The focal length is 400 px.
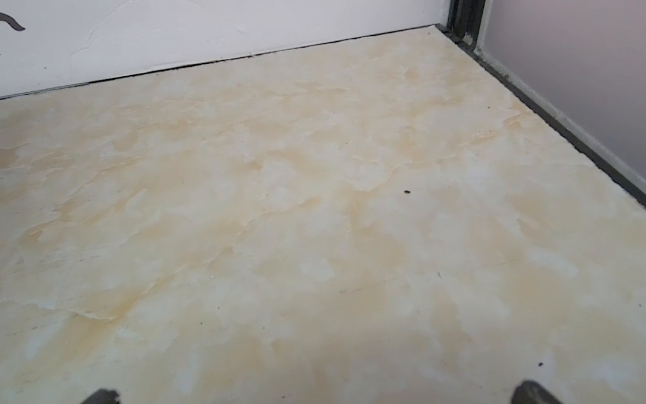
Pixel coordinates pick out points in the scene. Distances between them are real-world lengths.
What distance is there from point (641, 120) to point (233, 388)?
0.347 m

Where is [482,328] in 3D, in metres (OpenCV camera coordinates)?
(0.078, 0.058, 0.204)

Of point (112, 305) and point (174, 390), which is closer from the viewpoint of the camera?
point (174, 390)

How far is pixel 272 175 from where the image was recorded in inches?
11.44

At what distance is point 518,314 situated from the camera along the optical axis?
208 mm

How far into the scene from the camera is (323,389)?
0.188 m

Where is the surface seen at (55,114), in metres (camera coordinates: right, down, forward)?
(-0.248, -0.077, 0.362)

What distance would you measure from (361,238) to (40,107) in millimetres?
336

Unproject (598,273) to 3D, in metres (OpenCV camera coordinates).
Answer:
(0.148, 0.036, 0.222)

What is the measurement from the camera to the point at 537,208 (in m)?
0.256

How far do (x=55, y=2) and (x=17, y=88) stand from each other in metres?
0.102

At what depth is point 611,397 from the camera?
0.181 meters

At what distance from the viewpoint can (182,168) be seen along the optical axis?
0.300 m

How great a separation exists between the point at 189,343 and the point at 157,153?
165 mm

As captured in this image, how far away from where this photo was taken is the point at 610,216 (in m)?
0.248

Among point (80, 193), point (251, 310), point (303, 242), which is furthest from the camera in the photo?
point (80, 193)

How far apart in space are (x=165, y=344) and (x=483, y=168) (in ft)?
0.742

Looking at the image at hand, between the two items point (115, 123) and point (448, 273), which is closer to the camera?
point (448, 273)

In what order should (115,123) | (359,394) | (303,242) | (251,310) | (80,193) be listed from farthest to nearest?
1. (115,123)
2. (80,193)
3. (303,242)
4. (251,310)
5. (359,394)

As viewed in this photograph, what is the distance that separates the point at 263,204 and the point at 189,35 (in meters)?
0.273

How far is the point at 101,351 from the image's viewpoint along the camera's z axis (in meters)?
0.204

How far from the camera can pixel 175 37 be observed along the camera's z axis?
44.2cm

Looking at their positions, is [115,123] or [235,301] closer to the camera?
[235,301]
